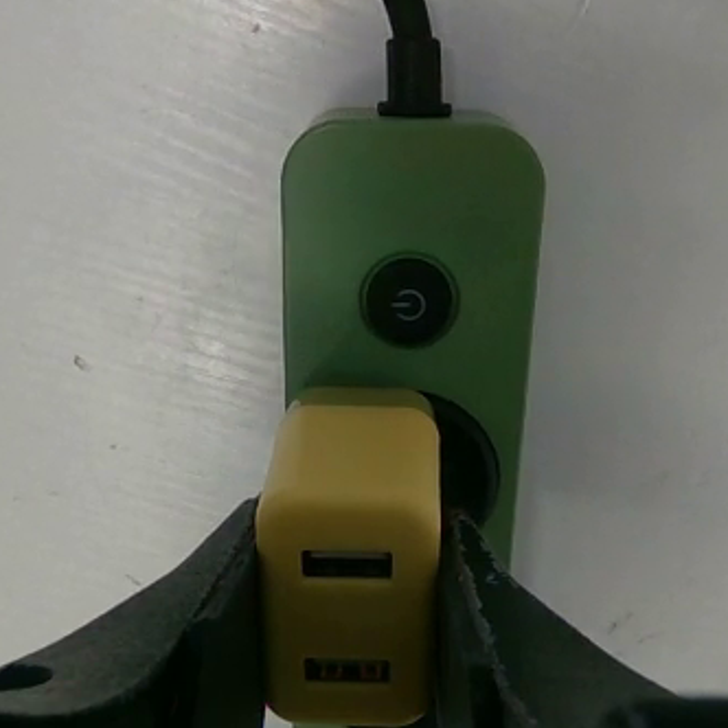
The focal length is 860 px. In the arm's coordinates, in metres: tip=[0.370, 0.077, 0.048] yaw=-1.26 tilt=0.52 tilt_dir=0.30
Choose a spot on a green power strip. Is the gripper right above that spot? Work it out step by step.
Green power strip: at (413, 218)
Where the gripper would land: (359, 524)
Gap right in the image ~ 0.009 m
Gap up in the image ~ 0.051 m
Image right, in the arm's axes = (cos(yaw), sin(yaw)) = (cos(-1.26), sin(-1.26)) = (0.306, -0.952)
Image up, in the arm's axes = (-sin(yaw), cos(yaw)) = (0.952, 0.306)
Move = gap right * image right + gap up * image up = 0.009 * (0.306, -0.952) + 0.051 * (0.952, 0.306) = (0.051, 0.007) m
New position = tip + move = (0.370, 0.077) + (0.051, 0.007) = (0.421, 0.084) m
Length of the move = sqrt(0.051**2 + 0.007**2) = 0.051 m
Lined up (within 0.02 m)? 0.051 >= 0.02, so no
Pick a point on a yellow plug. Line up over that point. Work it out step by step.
Yellow plug: at (349, 503)
Where the gripper would land: (359, 524)
Gap right in the image ~ 0.000 m
Gap up in the image ~ 0.016 m
Image right, in the arm's axes = (cos(yaw), sin(yaw)) = (cos(-1.26), sin(-1.26)) = (0.306, -0.952)
Image up, in the arm's axes = (-sin(yaw), cos(yaw)) = (0.952, 0.306)
Move = gap right * image right + gap up * image up = 0.000 * (0.306, -0.952) + 0.016 * (0.952, 0.306) = (0.015, 0.005) m
New position = tip + move = (0.370, 0.077) + (0.015, 0.005) = (0.385, 0.082) m
Length of the move = sqrt(0.015**2 + 0.005**2) = 0.016 m
Lined up before the move (within 0.02 m)? 0.016 < 0.02, so yes
